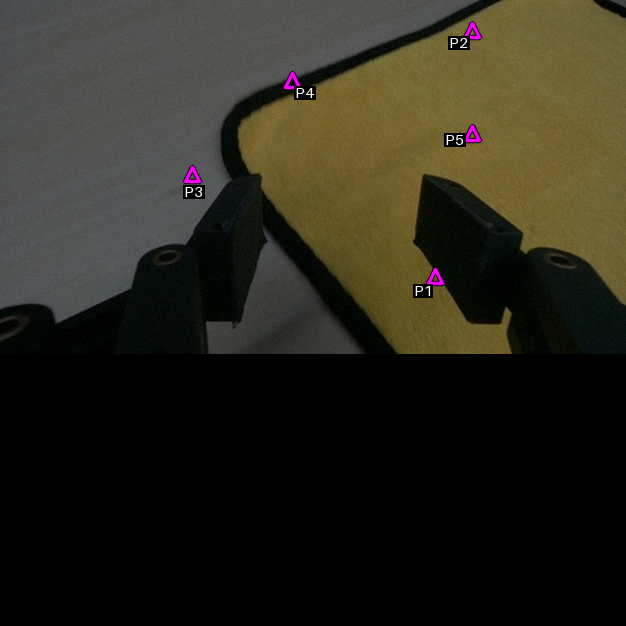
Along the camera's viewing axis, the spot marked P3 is 16.7 cm out.
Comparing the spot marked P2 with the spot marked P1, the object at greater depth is the spot marked P2.
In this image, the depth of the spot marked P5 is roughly 20.3 cm.
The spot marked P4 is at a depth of 21.1 cm.
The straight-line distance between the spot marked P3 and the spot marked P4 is 9.1 cm.
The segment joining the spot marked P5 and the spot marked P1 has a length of 10.1 cm.
